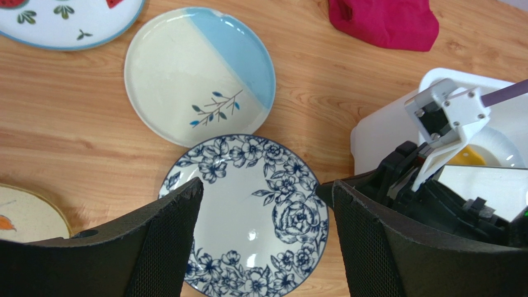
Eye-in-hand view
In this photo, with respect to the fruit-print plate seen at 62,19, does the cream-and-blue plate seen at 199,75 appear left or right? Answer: Right.
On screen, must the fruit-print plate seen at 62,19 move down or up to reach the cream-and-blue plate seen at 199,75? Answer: Down.
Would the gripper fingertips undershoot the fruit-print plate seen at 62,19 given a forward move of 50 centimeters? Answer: No.
